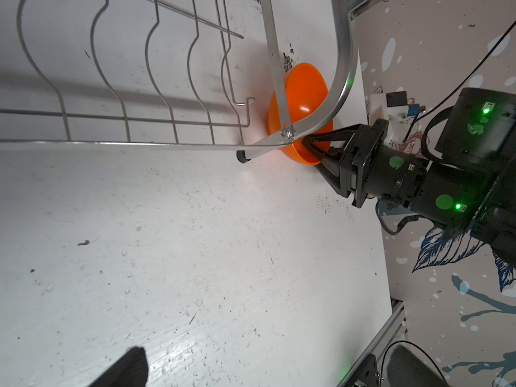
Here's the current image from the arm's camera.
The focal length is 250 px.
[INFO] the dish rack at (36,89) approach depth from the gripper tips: 13 cm
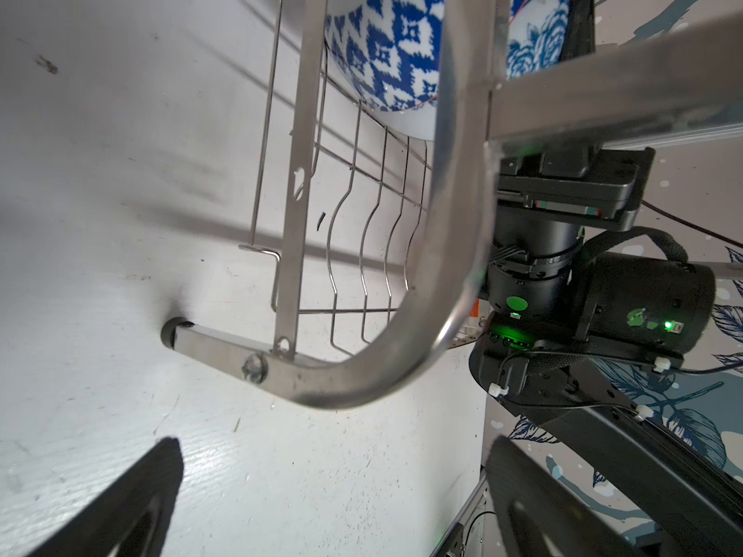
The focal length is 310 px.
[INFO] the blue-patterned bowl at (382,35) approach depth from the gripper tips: 10 cm
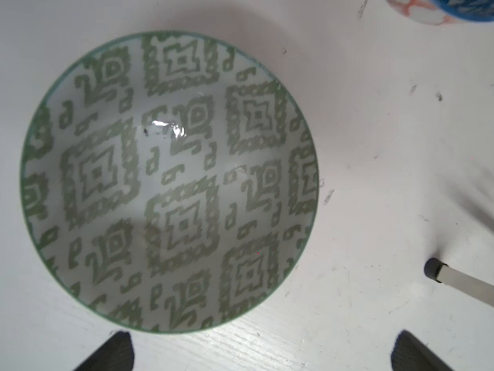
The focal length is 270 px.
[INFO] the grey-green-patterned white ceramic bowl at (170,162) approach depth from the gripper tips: 9 cm
